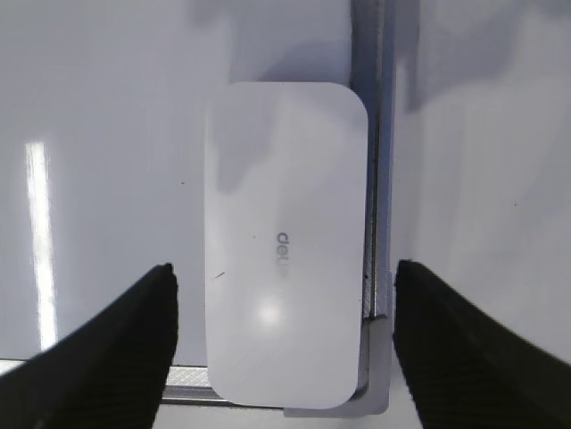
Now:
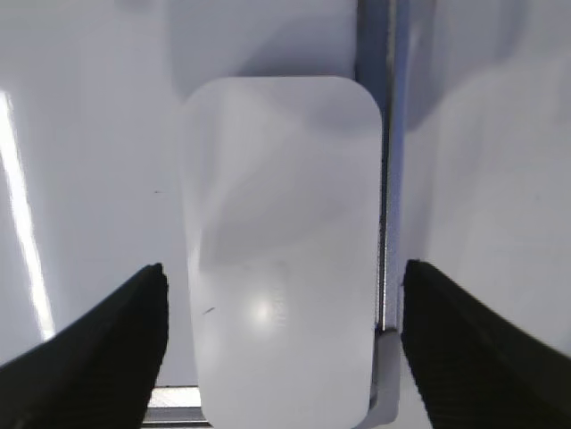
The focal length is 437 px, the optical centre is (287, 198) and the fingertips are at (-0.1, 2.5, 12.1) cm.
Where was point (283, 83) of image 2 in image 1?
[288, 87]
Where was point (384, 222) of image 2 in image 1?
[374, 217]
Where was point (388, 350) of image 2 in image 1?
[379, 336]
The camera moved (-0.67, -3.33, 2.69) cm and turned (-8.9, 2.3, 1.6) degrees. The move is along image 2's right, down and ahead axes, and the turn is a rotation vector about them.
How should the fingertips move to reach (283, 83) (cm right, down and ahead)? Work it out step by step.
Match in image 1: (288, 87)
Lens distortion: small
Corrected for the turn = (288, 87) rotated by (8.9, -2.3, -1.6) degrees = (266, 11)
Parallax in y = 11 - 83 = -72 px
Pixels from centre = 11 - 198 = -187 px
Depth = (focal length * move down - pixels from centre * move ahead) / parallax = (437 * (-3.33) - (-187) * 2.69) / (-72) = (-1455.21 - (-503.03)) / (-72) = -952.18 / (-72) = 13.2 cm
Right of the camera = (x - centre x) * depth / focal length = (283 - 287) * 13.2 / 437 = -0.1 cm
Down from the camera = (y - centre y) * depth / focal length = (83 - 198) * 13.2 / 437 = -3.5 cm
Offset = (right, down, depth) - fingertips = (-0.1, -3.5, 13.2) - (-0.1, 2.5, 12.1) = (0.0, -6.0, 1.1) cm
Between the fingers? no
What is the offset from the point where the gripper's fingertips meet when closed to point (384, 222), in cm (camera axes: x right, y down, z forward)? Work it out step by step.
Match in image 1: (374, 217)
Lens distortion: small
Corrected for the turn = (374, 217) rotated by (8.9, -2.3, -1.6) degrees = (356, 147)
Parallax in y = 147 - 222 = -75 px
Pixels from centre = 147 - 198 = -51 px
Depth = (focal length * move down - pixels from centre * move ahead) / parallax = (437 * (-3.33) - (-51) * 2.69) / (-75) = (-1455.21 - (-137.19)) / (-75) = -1318.02 / (-75) = 17.6 cm
Right of the camera = (x - centre x) * depth / focal length = (384 - 287) * 17.6 / 437 = 3.9 cm
Down from the camera = (y - centre y) * depth / focal length = (222 - 198) * 17.6 / 437 = 1.0 cm
Offset = (right, down, depth) - fingertips = (3.9, 1.0, 17.6) - (-0.1, 2.5, 12.1) = (4.0, -1.5, 5.5) cm
Between the fingers? no
